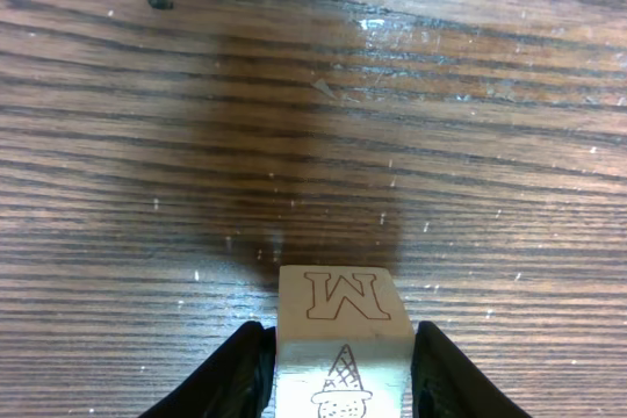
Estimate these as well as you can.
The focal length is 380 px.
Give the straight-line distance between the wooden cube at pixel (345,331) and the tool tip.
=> 0.6 inches
